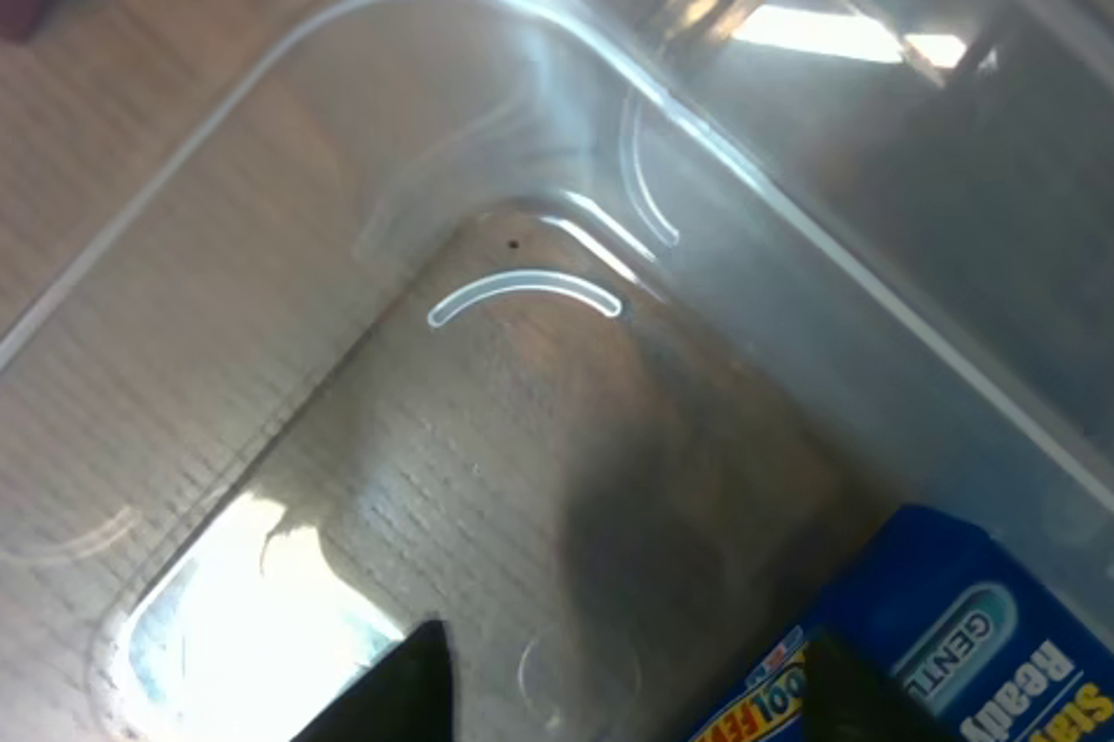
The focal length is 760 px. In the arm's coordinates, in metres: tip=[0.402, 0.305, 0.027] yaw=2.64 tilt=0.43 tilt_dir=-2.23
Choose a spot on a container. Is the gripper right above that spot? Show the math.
Container: pixel (600, 282)
Going straight down, the gripper lands at: (612, 605)
Gap right in the picture: about -0.003 m
Gap up in the picture: about 0.055 m
Picture right, in the arm's axes = (cos(yaw), sin(yaw)) = (cos(2.64), sin(2.64)) = (-0.877, 0.481)
Picture up, in the arm's axes = (-sin(yaw), cos(yaw)) = (-0.481, -0.877)
Move = gap right * picture right + gap up * picture up = -0.003 * (-0.877, 0.481) + 0.055 * (-0.481, -0.877) = (-0.024, -0.050) m
Goal = tip + move = (0.402, 0.305) + (-0.024, -0.050) = (0.378, 0.255) m
Length of the move = sqrt((-0.024)^2 + (-0.050)^2) = 0.055 m
Lined up (within 0.02 m)? 0.055 >= 0.02, so no
